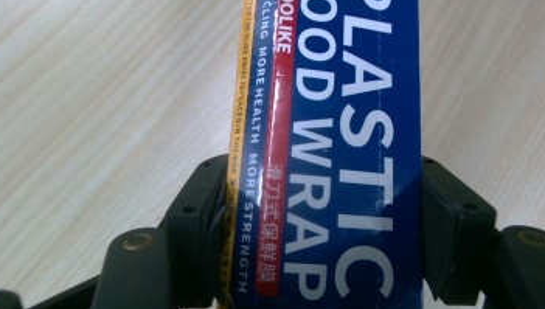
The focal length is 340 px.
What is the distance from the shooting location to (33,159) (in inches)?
5.48

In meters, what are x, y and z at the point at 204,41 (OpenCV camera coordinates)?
(-0.030, -0.050, 0.149)

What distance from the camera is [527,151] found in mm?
143

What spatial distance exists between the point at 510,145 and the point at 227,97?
0.410 feet

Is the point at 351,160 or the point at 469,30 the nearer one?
the point at 351,160

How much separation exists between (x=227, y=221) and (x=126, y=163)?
76mm

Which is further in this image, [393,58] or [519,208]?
[519,208]

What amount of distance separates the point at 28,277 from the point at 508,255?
0.518 ft

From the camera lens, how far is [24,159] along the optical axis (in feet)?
0.46

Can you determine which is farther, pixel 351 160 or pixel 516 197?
pixel 516 197

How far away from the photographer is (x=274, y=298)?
75 millimetres

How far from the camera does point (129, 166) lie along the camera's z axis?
13.9 cm

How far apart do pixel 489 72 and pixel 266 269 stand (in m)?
0.14

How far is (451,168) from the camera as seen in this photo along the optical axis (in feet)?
0.46

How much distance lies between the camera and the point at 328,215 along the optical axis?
0.08m

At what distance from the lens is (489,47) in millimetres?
151

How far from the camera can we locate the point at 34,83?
0.474 ft

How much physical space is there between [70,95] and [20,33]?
0.119 ft

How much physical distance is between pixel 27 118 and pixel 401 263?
5.98 inches

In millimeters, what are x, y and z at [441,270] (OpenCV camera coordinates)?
(38, 26, 74)

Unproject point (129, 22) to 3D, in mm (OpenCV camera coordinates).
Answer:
(-63, -58, 150)
